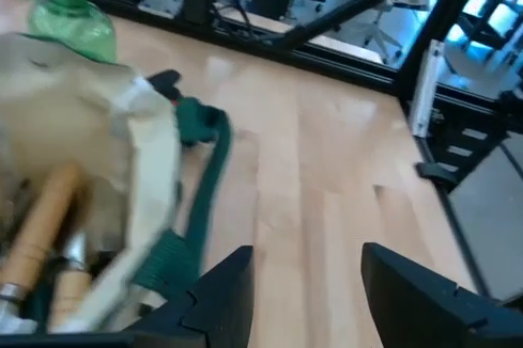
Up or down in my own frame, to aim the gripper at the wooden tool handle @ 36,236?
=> Down.
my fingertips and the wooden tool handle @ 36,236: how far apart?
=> 0.161 m.
